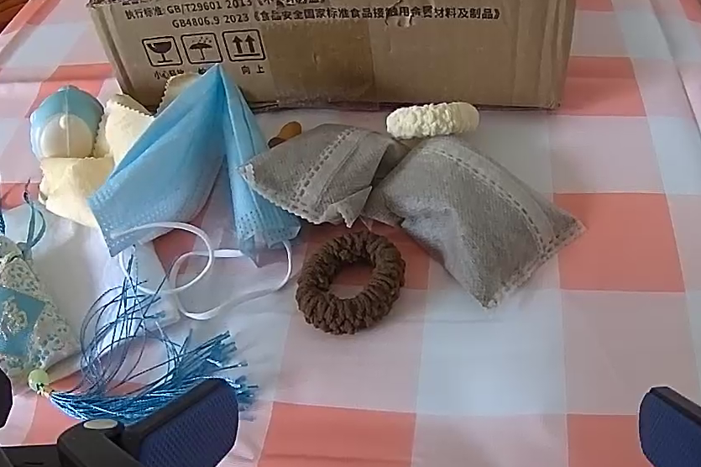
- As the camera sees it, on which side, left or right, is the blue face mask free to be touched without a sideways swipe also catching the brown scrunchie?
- left
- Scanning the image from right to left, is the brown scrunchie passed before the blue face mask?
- yes
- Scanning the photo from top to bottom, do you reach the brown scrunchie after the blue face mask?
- yes
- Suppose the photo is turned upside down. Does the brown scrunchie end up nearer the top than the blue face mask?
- yes
